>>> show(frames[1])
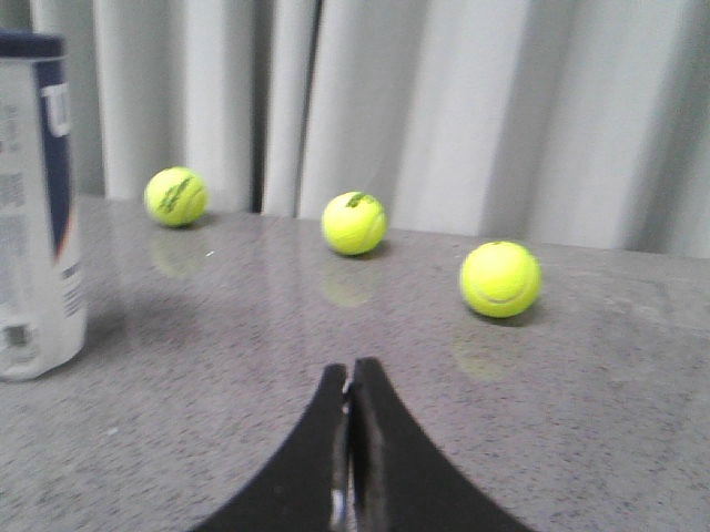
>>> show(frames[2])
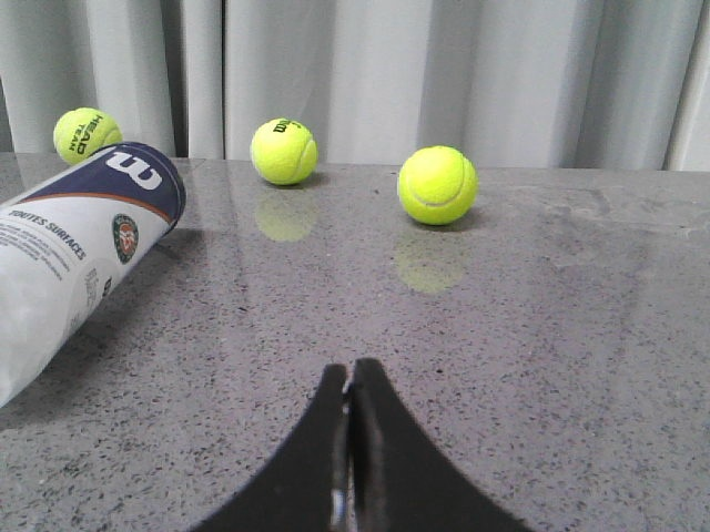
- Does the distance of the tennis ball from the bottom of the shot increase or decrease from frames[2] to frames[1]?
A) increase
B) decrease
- B)
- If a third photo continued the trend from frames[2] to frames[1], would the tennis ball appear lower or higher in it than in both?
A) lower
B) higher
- A)
